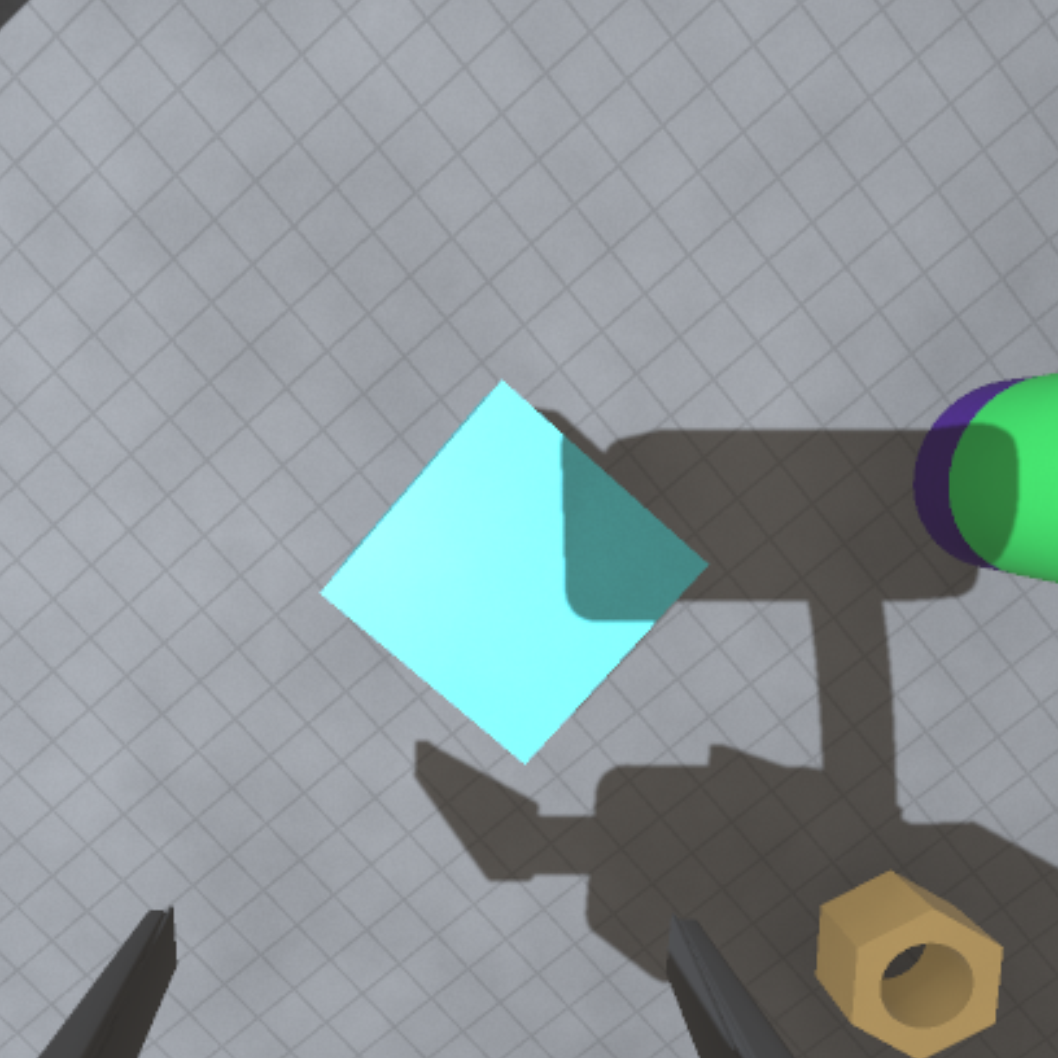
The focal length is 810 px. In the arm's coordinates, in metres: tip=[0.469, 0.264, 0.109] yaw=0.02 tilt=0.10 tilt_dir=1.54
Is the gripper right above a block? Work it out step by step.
Block: at (512, 574)
Spot straight below the gripper: (423, 702)
Gap right in the image ≈ 0.018 m
Gap up in the image ≈ 0.045 m
Image right, in the arm's axes = (cos(yaw), sin(yaw)) = (cos(0.02), sin(0.02)) = (1.000, 0.020)
Image up, in the arm's axes = (-sin(yaw), cos(yaw)) = (-0.020, 1.000)
Move = gap right × image right + gap up × image up = 0.018 × (1.000, 0.020) + 0.045 × (-0.020, 1.000) = (0.017, 0.045) m
Target = tip + move = (0.469, 0.264) + (0.017, 0.045) = (0.486, 0.309) m
Length of the move = √(0.017² + 0.045²) = 0.048 m
Lined up (within 0.02 m)? 0.048 ≥ 0.02, so no
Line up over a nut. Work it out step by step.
Nut: at (929, 986)
Spot straight below the gripper: (423, 702)
Gap right in the image ≈ 0.144 m
Gap up in the image ≈ -0.079 m
Image right, in the arm's axes = (cos(yaw), sin(yaw)) = (cos(0.02), sin(0.02)) = (1.000, 0.020)
Image up, in the arm's axes = (-sin(yaw), cos(yaw)) = (-0.020, 1.000)
Move = gap right × image right + gap up × image up = 0.144 × (1.000, 0.020) + (-0.079) × (-0.020, 1.000) = (0.146, -0.076) m
Target = tip + move = (0.469, 0.264) + (0.146, -0.076) = (0.615, 0.188) m
Length of the move = √(0.146² + (-0.076)²) = 0.165 m
Lined up before the move (within 0.02 m)? 0.165 ≥ 0.02, so no
